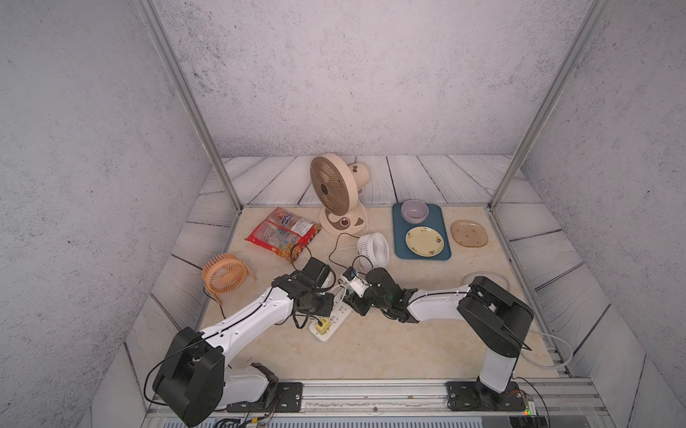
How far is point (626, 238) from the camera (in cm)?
66.6
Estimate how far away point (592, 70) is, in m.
0.754
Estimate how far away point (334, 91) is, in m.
0.894
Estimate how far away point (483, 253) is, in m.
1.066
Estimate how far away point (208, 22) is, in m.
0.748
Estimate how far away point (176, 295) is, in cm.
83.5
